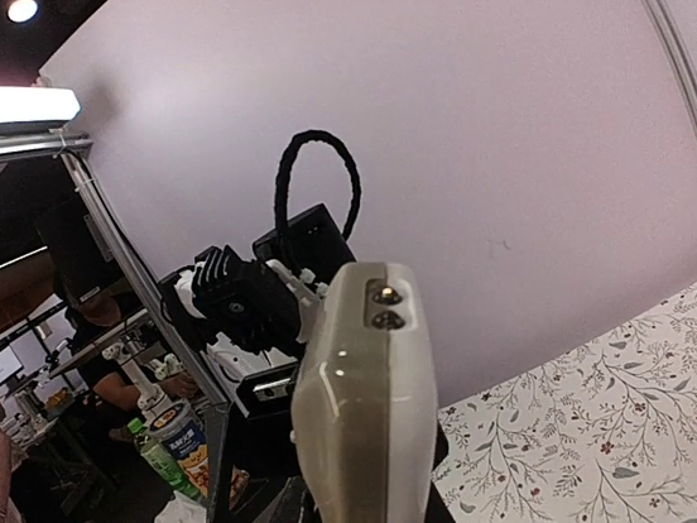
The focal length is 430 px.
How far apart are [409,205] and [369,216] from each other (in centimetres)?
6.6

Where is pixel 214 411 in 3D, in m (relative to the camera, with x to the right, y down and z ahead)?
(-0.076, 0.083, 0.223)

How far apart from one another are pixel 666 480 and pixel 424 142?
56.3 centimetres

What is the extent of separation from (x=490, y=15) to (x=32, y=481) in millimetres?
3332

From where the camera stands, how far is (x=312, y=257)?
281mm

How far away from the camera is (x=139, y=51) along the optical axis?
0.629 m

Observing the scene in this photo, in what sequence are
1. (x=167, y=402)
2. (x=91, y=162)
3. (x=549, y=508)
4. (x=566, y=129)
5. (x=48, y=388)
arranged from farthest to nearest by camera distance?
(x=48, y=388), (x=167, y=402), (x=91, y=162), (x=566, y=129), (x=549, y=508)

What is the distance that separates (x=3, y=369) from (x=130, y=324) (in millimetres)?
2894

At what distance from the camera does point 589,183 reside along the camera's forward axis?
62.2cm

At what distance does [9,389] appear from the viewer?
8.332 feet

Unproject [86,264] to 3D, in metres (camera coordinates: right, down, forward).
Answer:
(-0.557, 0.004, 0.800)

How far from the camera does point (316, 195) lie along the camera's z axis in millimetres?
660

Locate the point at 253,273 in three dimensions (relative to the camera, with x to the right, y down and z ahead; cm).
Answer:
(-4.2, 0.5, 18.6)

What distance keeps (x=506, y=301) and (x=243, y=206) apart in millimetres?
467

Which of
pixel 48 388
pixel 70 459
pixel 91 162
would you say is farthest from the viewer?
pixel 48 388

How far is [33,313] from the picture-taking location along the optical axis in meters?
3.572

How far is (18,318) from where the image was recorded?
3.388 metres

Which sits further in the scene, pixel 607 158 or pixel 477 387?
pixel 477 387

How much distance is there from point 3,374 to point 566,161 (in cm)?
377.4

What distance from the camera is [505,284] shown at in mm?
686

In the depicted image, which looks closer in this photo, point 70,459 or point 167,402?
point 167,402

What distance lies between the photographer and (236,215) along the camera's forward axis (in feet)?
2.266

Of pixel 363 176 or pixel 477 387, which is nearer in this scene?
pixel 363 176
